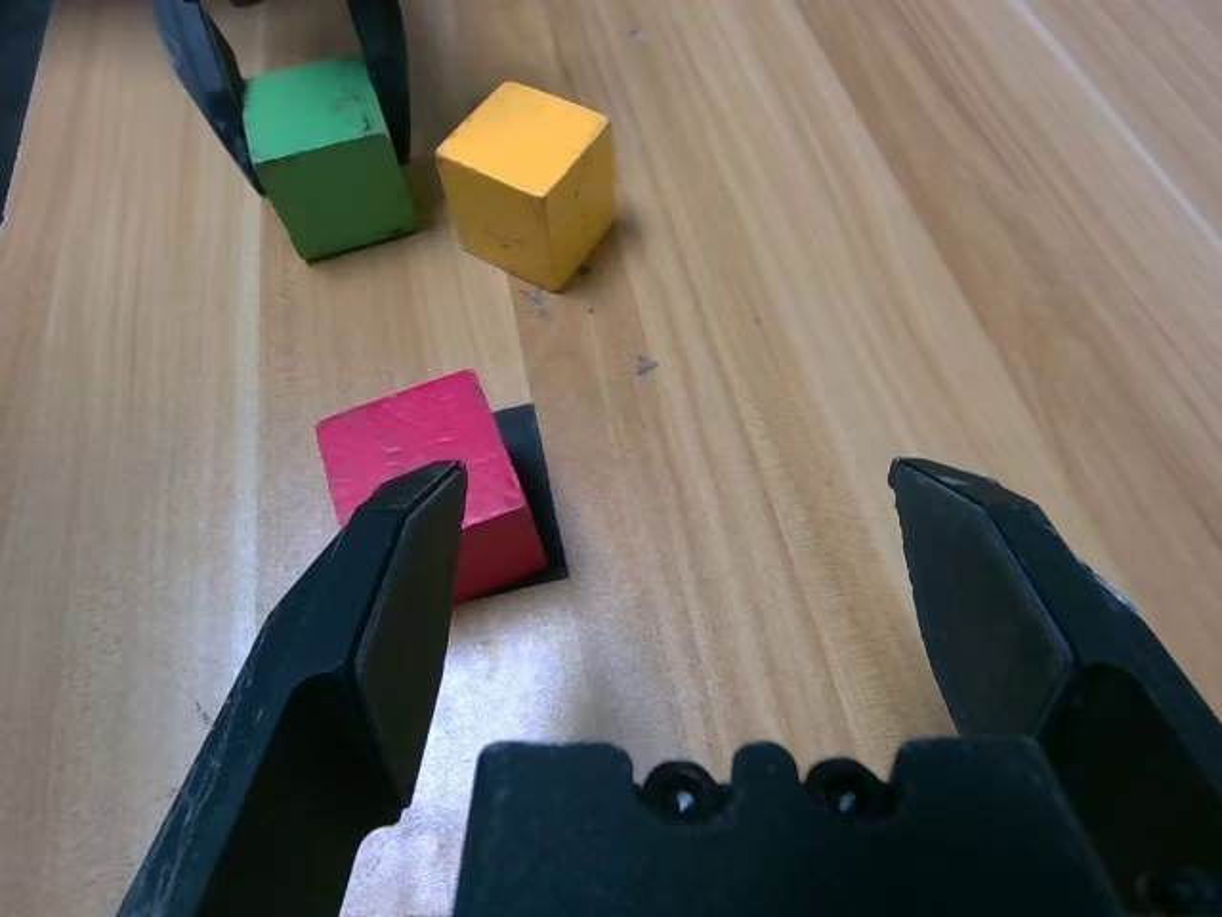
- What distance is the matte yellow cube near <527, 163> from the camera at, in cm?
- 21.8 centimetres from the camera.
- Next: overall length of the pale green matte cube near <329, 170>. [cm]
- around 5.8 centimetres
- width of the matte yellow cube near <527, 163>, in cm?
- Somewhere near 5.8 centimetres.
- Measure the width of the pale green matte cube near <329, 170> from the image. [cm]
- Just about 4.1 centimetres.
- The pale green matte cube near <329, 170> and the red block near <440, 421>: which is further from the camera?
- That's the pale green matte cube.
